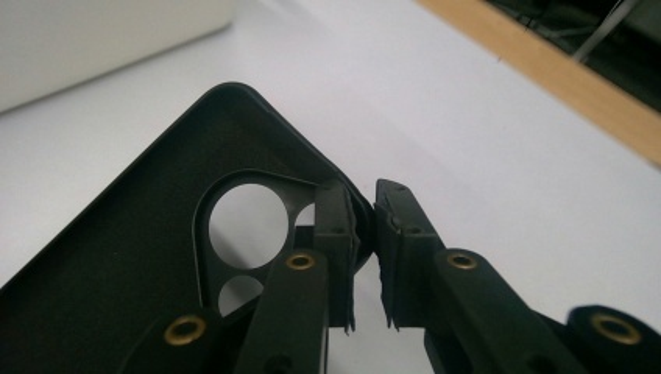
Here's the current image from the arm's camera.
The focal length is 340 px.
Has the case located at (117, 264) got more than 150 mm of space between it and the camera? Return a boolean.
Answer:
False
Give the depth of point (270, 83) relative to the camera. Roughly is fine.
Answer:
224 mm.
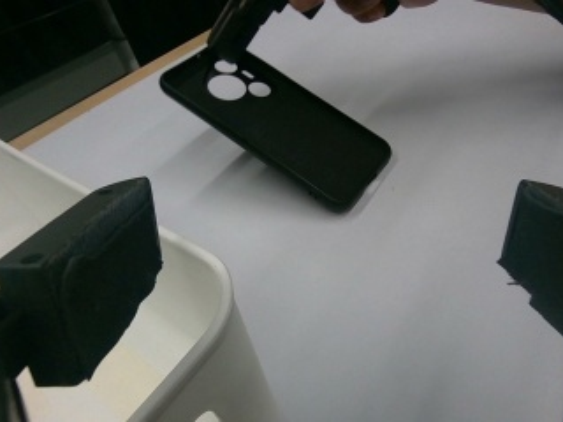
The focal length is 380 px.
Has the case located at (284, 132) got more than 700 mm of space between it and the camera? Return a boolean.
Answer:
False
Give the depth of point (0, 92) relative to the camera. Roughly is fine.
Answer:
1704 mm.
